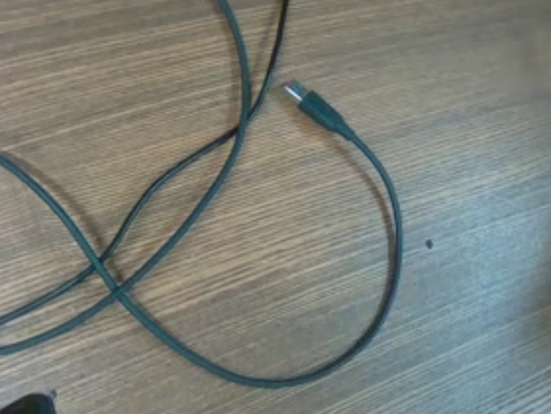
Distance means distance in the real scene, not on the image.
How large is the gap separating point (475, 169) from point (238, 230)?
6.53 inches

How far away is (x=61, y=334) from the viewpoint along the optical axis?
12.22 inches

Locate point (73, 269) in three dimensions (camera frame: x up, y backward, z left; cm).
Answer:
(-3.1, -32.6, 10.0)

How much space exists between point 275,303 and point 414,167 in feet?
0.410

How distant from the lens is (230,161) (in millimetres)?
353

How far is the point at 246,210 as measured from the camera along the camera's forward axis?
1.175 feet

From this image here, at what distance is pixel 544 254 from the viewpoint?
413mm

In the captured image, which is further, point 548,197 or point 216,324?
point 548,197

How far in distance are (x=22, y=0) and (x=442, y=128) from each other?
0.256 metres

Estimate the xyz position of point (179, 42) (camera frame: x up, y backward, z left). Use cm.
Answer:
(9.3, -36.6, 5.4)

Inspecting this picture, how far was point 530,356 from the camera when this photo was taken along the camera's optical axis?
39.4 cm

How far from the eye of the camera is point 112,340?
32.4cm

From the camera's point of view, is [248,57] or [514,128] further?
[514,128]

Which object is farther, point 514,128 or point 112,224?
point 514,128

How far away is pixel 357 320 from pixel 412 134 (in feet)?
0.407

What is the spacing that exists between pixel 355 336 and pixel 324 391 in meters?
0.036

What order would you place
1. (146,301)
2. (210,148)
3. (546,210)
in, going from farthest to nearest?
(546,210) > (210,148) > (146,301)

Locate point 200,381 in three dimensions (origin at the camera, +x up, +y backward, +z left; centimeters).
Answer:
(-9.0, -33.3, 3.8)

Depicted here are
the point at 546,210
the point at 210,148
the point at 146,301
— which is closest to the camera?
the point at 146,301

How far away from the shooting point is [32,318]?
12.41 inches

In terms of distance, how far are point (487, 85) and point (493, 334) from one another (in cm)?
16.8

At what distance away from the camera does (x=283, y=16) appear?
15.18 inches

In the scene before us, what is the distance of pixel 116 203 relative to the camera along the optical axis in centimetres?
33.8
